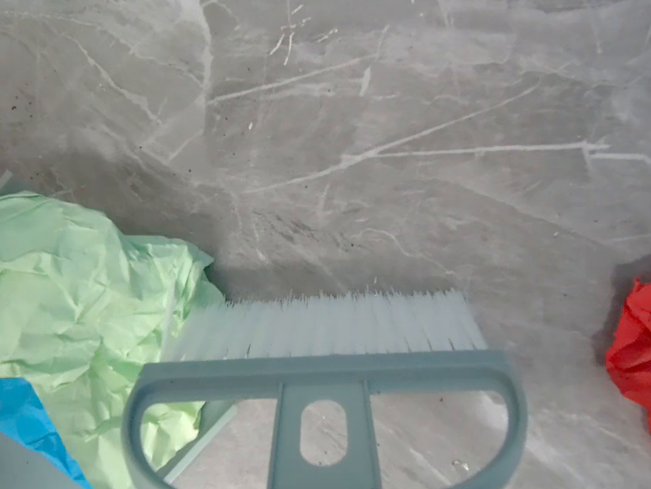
Q: Now determine: point x=642, y=367 or point x=187, y=173, which is farther from the camera? Answer in a sentence.
A: Out of point x=642, y=367 and point x=187, y=173, the one further from the camera is point x=187, y=173.
Q: How far from the camera would you say point x=320, y=99 is? Answer in a sentence.
A: The camera is separated from point x=320, y=99 by 19.2 centimeters.
Q: Tell me the distance from the viewpoint to point x=73, y=73. Answer in a sentence.
A: The scene depth at point x=73, y=73 is 20.6 centimeters.
Q: Please estimate how far point x=383, y=86 lies from point x=469, y=252. Answer in a sentence.
A: The estimated distance from point x=469, y=252 to point x=383, y=86 is 7.0 centimeters.
